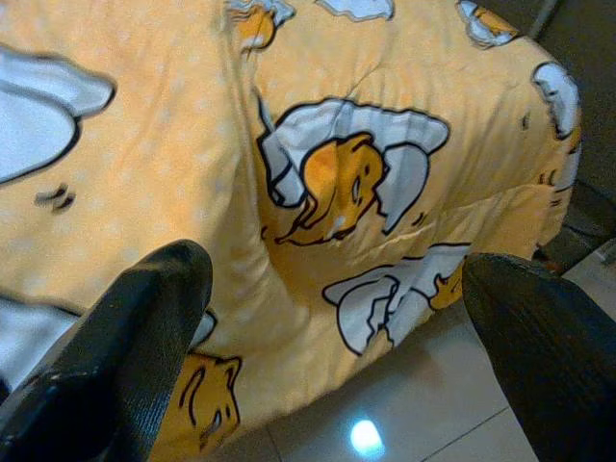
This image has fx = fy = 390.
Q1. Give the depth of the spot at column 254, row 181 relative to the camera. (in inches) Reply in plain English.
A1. The spot at column 254, row 181 has a depth from the camera of 13 in.

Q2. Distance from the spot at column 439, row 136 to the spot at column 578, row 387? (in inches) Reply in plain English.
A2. The spot at column 439, row 136 lies at a distance from the spot at column 578, row 387 of about 17 in.

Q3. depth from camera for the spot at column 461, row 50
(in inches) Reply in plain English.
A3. The spot at column 461, row 50 appears at a camera distance of 21 in.

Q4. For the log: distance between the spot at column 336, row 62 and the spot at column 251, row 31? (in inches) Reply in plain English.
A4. Straight-line distance, the spot at column 336, row 62 to the spot at column 251, row 31: 4 in.

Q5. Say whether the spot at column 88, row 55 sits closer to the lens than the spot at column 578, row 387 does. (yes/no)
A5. no

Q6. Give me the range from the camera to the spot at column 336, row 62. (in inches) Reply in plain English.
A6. The z-distance from the camera to the spot at column 336, row 62 is 17 in.

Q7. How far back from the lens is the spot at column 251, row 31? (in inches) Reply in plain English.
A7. Looking through the camera, the spot at column 251, row 31 is about 18 in away.

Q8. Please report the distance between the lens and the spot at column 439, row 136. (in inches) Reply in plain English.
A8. The camera sees the spot at column 439, row 136 at a depth of 18 in.

